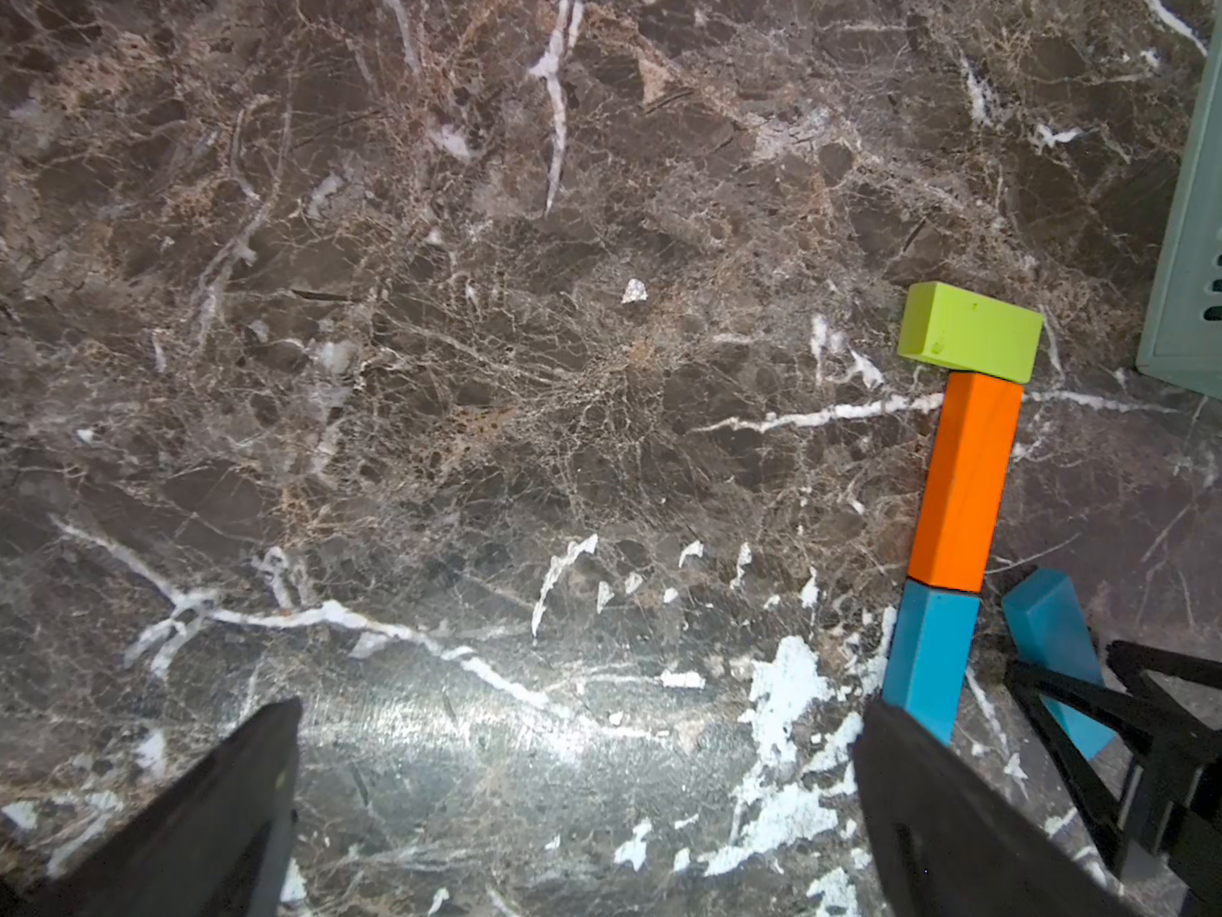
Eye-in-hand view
A grasp on the lime green block at (966, 330) requires a jaw opening of about 31 millimeters.
The overall length of the orange block at (983, 402) works out to 90 millimeters.
Taking its longest dimension, the lime green block at (966, 330) measures about 64 millimeters.
The true width of the orange block at (983, 402) is 33 millimeters.
